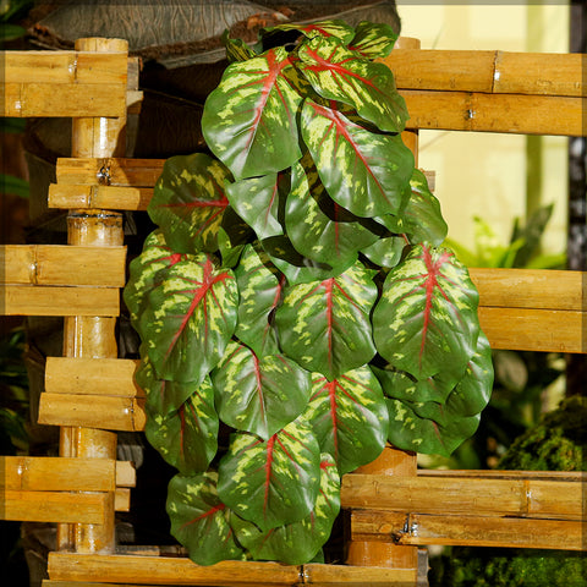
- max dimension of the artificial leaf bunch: 0.65 metres
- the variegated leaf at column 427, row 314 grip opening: 0.12 metres
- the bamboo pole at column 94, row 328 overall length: 0.67 metres
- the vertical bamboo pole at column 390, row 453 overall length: 0.68 metres
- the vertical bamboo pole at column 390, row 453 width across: 0.07 metres
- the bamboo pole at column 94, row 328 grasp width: 0.06 metres
